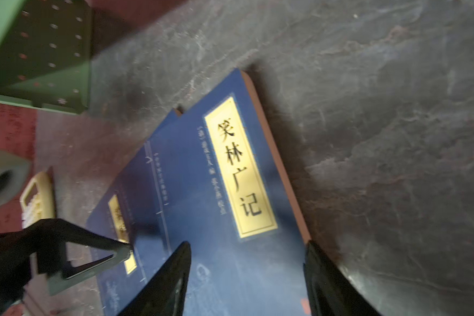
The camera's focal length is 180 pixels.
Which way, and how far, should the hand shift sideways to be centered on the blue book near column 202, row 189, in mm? Seen from the wrist camera, the blue book near column 202, row 189 is offset from the fingertips by 36 millimetres to the left.
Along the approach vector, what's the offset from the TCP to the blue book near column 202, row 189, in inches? The gripper's remaining advance to be level with the blue book near column 202, row 189 is 2.2 inches.
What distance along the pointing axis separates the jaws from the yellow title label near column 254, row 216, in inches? Counting only the direction the gripper points, the yellow title label near column 254, row 216 is ahead of the jaw tips by 1.1 inches.
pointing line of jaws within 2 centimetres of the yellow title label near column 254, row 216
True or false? true
